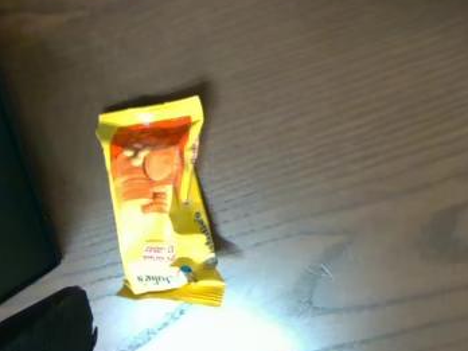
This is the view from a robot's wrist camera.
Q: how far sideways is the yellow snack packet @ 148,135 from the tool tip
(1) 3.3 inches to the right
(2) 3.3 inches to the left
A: (2)
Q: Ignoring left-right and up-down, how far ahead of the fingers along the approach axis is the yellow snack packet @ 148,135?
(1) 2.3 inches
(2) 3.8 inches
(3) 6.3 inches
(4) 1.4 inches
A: (3)
